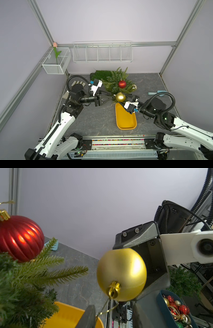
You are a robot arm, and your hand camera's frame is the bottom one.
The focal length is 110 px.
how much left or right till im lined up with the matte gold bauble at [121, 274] right by 0.009 m
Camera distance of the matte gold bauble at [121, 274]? 0.100 m
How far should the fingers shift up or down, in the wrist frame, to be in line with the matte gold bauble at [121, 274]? up by 0.023 m
